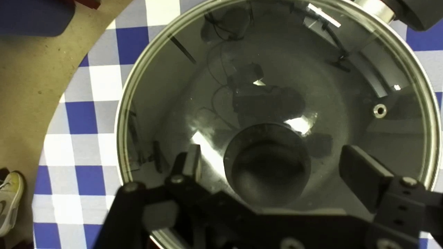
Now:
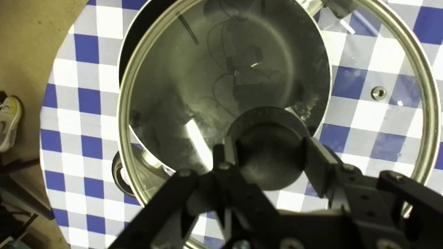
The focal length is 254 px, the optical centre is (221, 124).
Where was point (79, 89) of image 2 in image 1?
[77, 167]
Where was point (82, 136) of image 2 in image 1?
[85, 225]
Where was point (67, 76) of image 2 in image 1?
[61, 153]
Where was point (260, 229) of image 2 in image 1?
on the gripper
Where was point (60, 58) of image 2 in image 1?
[51, 134]
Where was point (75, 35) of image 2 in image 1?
[67, 104]
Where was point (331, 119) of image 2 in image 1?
hidden
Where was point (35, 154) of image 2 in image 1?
hidden
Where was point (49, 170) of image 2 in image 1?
out of view
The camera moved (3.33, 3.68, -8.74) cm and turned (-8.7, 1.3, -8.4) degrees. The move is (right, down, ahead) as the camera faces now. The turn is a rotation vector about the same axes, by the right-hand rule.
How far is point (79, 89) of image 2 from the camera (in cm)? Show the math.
In image 1: (77, 167)
Lens distortion: small
Without the rotation = (77, 167) rotated by (8.7, -1.3, 8.4) degrees = (68, 107)
Parallax in y = 107 - 89 = 18 px
Pixels from centre = 107 - 124 = -17 px
Depth = (focal length * move down - pixels from centre * move ahead) / parallax = (254 * 3.68 - (-17) * (-8.74)) / 18 = (934.72 - 148.58) / 18 = 786.14 / 18 = 43.7 cm
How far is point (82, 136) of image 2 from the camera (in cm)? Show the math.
In image 1: (85, 225)
Lens distortion: small
Without the rotation = (85, 225) rotated by (8.7, -1.3, 8.4) degrees = (73, 163)
Parallax in y = 163 - 136 = 27 px
Pixels from centre = 163 - 124 = 39 px
Depth = (focal length * move down - pixels from centre * move ahead) / parallax = (254 * 3.68 - 39 * (-8.74)) / 27 = (934.72 - (-340.86)) / 27 = 1275.58 / 27 = 47.2 cm
